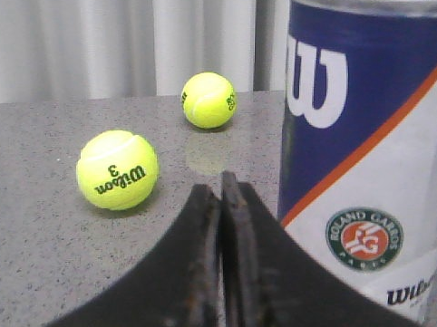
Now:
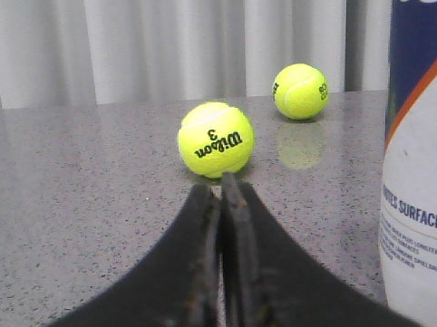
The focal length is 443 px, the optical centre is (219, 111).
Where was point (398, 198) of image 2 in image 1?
hidden
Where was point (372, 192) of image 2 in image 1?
hidden
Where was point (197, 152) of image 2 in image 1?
[97, 189]
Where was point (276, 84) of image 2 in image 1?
[184, 94]
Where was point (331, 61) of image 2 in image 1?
[241, 60]
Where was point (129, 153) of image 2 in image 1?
[24, 175]
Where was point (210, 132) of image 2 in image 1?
[111, 168]
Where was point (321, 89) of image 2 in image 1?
[229, 100]
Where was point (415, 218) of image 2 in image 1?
hidden
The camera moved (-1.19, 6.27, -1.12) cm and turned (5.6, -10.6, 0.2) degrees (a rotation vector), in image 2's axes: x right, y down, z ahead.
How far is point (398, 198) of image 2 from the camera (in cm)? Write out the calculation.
Match in image 1: hidden, so can't triangulate
Depth ~ 19.6 cm
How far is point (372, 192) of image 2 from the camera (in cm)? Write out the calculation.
Match in image 1: hidden, so can't triangulate
Depth ~ 36.0 cm
